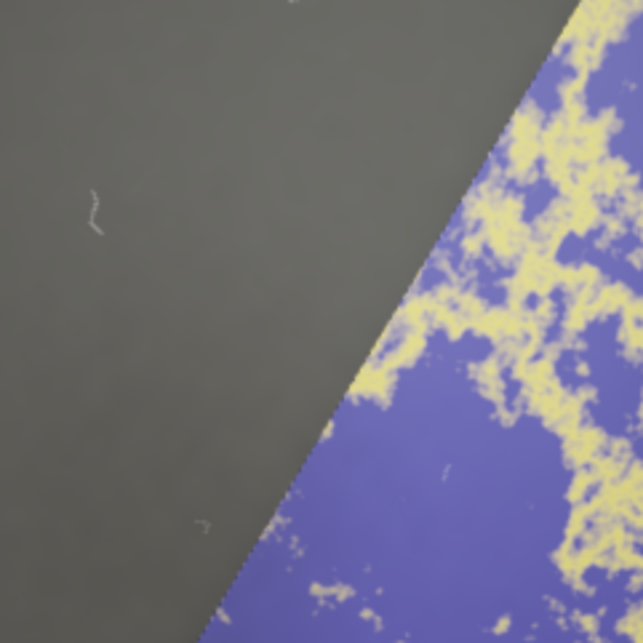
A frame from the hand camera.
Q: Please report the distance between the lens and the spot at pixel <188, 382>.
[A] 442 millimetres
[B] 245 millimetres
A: [B]
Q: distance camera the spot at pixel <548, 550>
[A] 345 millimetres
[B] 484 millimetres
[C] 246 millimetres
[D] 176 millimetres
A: [C]
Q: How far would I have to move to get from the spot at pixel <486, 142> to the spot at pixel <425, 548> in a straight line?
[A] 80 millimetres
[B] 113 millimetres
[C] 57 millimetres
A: [B]
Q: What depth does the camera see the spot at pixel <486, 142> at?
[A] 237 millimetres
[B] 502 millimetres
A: [A]
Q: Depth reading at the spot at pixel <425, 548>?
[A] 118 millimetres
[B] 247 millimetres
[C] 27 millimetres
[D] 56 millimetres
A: [B]
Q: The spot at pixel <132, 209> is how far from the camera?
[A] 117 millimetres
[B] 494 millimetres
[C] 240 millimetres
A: [C]
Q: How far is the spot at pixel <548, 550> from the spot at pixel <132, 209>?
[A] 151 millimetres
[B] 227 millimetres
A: [A]
